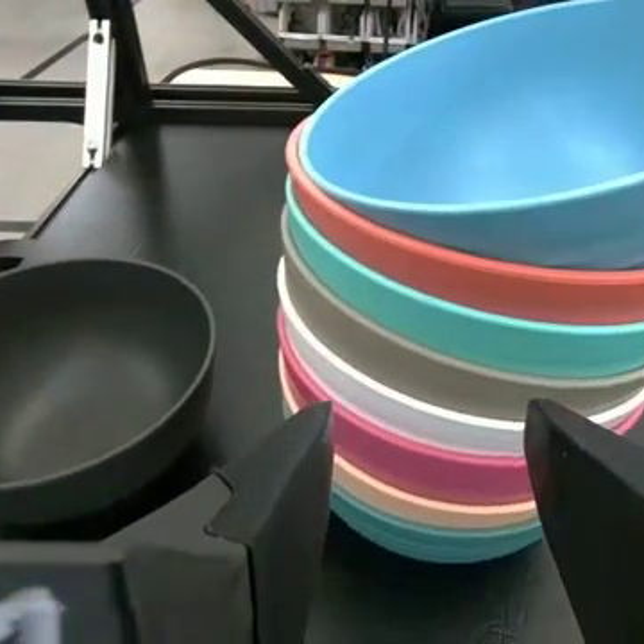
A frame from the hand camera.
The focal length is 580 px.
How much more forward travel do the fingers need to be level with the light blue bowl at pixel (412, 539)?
80 mm
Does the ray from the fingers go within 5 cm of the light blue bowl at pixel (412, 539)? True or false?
False
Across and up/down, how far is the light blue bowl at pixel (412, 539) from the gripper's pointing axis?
Right by 4 mm, then down by 97 mm
